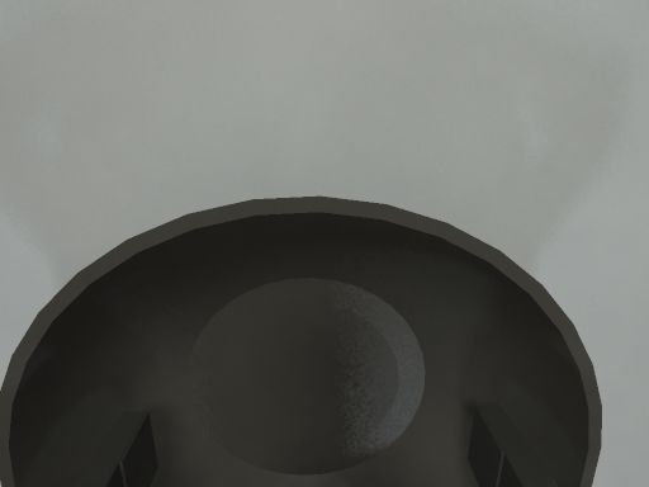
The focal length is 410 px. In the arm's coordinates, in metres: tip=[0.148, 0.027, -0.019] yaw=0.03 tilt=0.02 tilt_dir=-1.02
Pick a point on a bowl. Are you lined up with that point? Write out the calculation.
Bowl: pixel (299, 354)
Spot straight below the gripper: (313, 393)
Gap right in the image ~ -0.005 m
Gap up in the image ~ 0.014 m
Image right, in the arm's axes = (cos(yaw), sin(yaw)) = (cos(0.03), sin(0.03)) = (1.000, 0.030)
Image up, in the arm's axes = (-sin(yaw), cos(yaw)) = (-0.030, 1.000)
Move = gap right * image right + gap up * image up = -0.005 * (1.000, 0.030) + 0.014 * (-0.030, 1.000) = (-0.005, 0.014) m
Goal = tip + move = (0.148, 0.027) + (-0.005, 0.014) = (0.143, 0.041) m
Length of the move = sqrt((-0.005)**2 + 0.014**2) = 0.015 m
Lined up (within 0.02 m)? 0.015 < 0.02, so yes
